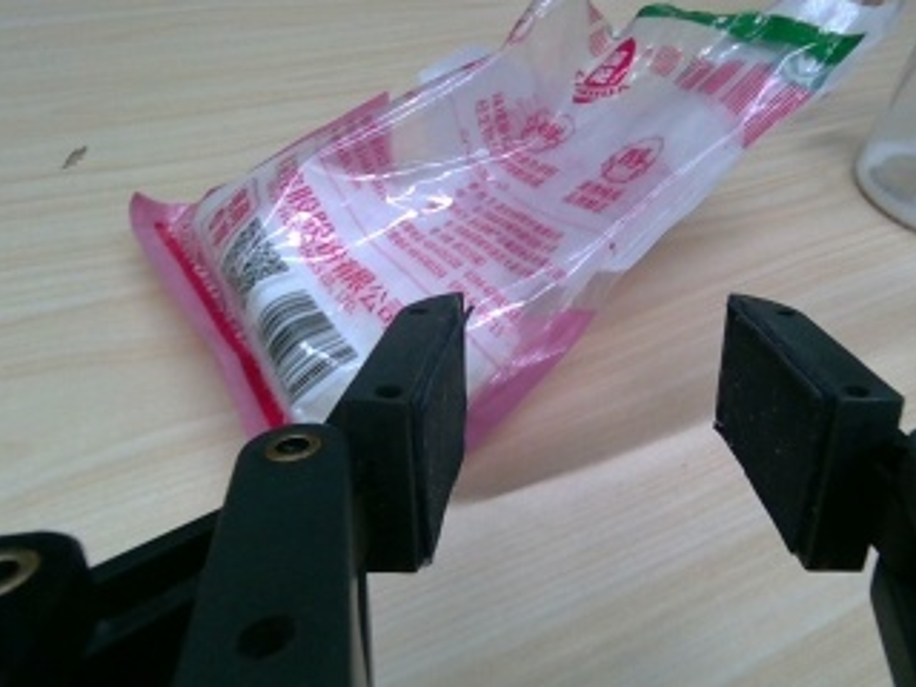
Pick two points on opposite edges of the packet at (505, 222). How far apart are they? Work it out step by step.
Actual span ≈ 20.0 cm
Opposite edges: (222, 359), (854, 55)
Span in pixels = √((854 − 222)² + (359 − 55)²) = 701 px
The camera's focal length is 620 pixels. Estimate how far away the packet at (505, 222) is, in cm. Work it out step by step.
Depth = focal length × actual span ÷ span in pixels = 620 × 20.0 ÷ 701 = 17.7 cm
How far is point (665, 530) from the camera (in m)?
0.171
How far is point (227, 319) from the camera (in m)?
0.192
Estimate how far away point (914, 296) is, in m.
0.247
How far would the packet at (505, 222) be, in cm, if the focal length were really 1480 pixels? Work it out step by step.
Depth = focal length × actual span ÷ span in pixels = 1480 × 20.0 ÷ 701 = 42.2 cm
